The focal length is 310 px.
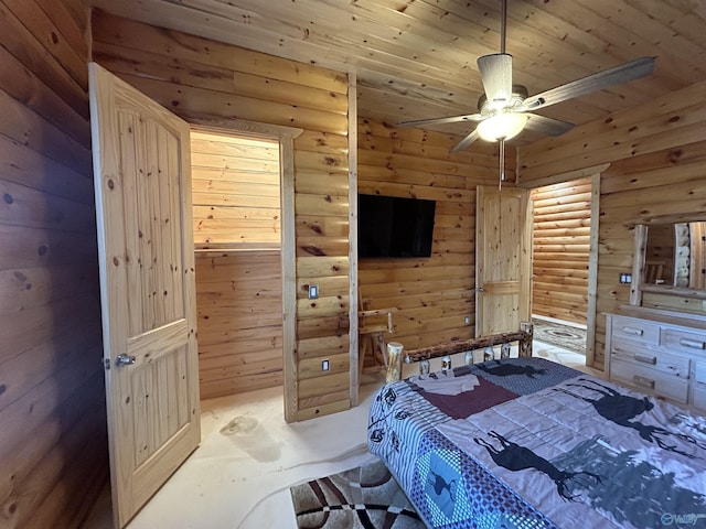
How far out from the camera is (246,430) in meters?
2.48

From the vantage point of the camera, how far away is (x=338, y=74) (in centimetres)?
263

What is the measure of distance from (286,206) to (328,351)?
130 cm

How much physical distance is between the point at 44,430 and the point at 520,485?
1.98 m

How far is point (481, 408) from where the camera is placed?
1518 millimetres

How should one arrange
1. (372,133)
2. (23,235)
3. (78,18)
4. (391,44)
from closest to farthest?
(23,235)
(78,18)
(391,44)
(372,133)

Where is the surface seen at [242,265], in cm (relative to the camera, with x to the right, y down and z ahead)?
(-113, 1, 312)

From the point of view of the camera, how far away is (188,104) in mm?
2160

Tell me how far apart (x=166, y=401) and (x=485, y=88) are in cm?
271

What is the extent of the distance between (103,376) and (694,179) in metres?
5.24

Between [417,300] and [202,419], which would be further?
[417,300]

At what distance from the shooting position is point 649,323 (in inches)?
109

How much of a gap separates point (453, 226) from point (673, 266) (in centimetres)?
217

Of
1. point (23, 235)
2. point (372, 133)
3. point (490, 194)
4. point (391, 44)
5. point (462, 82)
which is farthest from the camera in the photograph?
point (490, 194)

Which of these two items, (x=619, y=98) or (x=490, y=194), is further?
(x=490, y=194)

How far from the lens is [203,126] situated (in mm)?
2213

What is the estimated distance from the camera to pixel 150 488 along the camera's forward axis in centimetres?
178

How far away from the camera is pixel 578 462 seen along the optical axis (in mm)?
1143

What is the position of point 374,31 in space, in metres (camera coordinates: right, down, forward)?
(0.15, -1.62, 2.12)

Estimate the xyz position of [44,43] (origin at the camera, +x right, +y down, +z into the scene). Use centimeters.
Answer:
(-146, -104, 145)

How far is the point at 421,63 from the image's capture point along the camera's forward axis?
253cm

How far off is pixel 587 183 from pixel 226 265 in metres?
6.02
